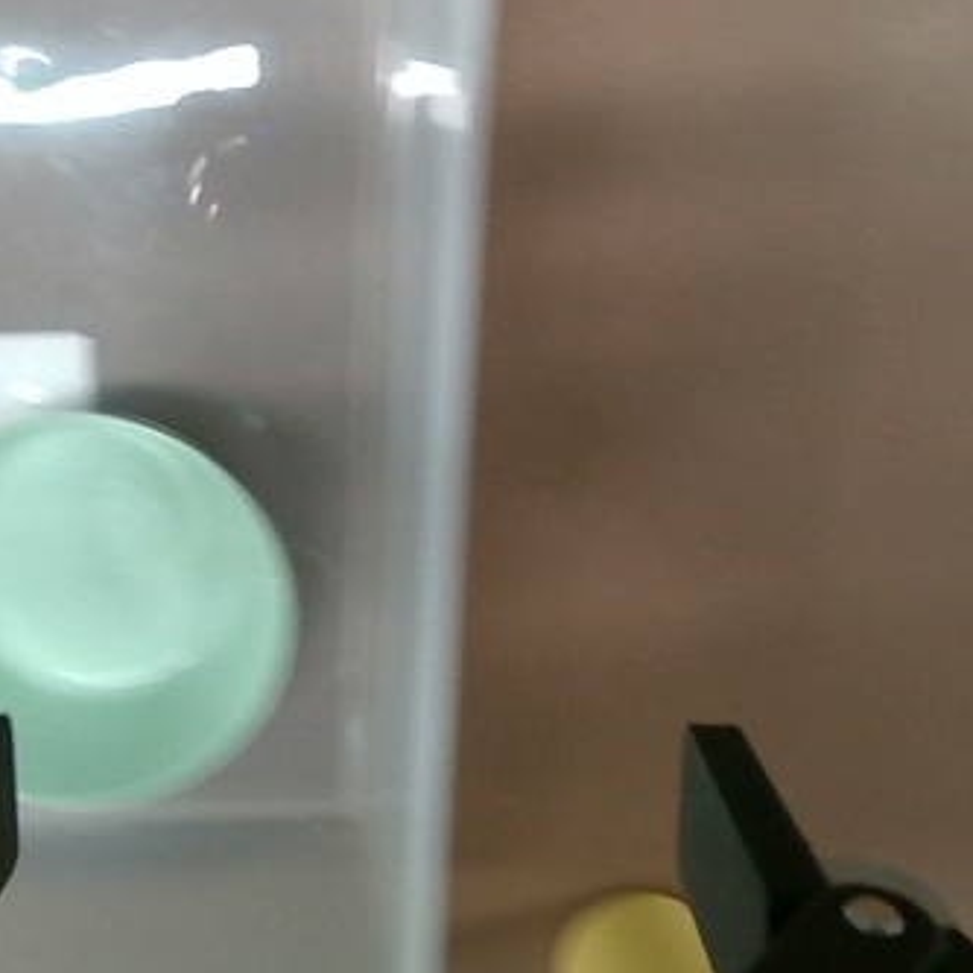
end effector to the bowl seen at (71, 603) axial - 20 cm
left/right shift for the bowl seen at (71, 603) - 10 cm to the left
